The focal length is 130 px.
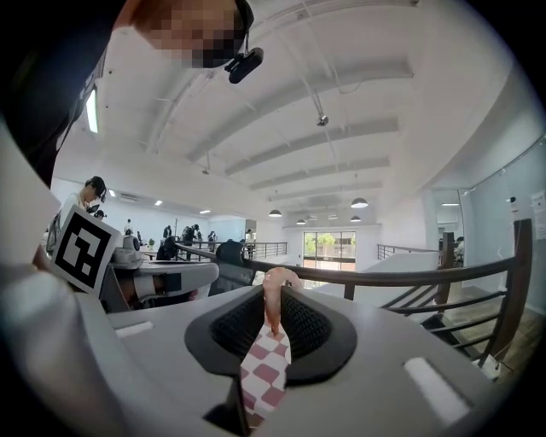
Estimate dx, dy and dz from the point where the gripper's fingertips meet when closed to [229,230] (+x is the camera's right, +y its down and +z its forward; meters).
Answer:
(-1.980, 0.377, 5.576)

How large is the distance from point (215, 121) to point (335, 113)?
2.583 m

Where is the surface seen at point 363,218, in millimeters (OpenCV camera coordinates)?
(4059, -152, 5128)

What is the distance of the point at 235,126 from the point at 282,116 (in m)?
1.063

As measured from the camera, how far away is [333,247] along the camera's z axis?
18.717ft

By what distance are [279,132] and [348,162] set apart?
2541 millimetres

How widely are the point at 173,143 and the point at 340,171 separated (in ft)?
16.812

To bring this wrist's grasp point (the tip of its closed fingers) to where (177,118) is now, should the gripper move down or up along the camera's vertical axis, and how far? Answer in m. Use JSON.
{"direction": "up", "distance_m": 2.120}

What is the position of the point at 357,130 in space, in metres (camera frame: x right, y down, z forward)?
(1.996, -2.166, 2.363)

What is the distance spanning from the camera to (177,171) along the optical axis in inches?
132.79

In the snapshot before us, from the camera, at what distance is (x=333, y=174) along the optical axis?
4221 millimetres

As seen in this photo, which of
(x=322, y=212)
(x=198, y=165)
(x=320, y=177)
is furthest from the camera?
(x=322, y=212)

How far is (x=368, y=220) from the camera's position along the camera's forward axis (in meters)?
4.993

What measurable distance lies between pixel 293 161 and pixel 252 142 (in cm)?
150.2

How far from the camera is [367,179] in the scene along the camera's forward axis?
4.239m

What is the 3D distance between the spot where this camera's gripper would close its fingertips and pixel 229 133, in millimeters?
3334

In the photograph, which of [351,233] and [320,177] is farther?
[351,233]

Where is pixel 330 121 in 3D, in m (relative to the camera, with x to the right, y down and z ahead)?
(1.289, -2.231, 2.320)

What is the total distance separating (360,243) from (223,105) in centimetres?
667.7

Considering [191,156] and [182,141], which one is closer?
[182,141]

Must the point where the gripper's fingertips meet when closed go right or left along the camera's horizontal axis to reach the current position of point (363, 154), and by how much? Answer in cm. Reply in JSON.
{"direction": "right", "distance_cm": 270.7}

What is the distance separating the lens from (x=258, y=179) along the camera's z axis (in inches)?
210.97

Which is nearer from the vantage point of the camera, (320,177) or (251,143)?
(251,143)

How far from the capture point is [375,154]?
10.027ft

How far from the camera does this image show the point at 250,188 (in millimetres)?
5773

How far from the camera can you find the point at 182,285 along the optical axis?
113 mm

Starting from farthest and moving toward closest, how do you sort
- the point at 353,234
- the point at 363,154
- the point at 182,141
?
the point at 353,234
the point at 363,154
the point at 182,141
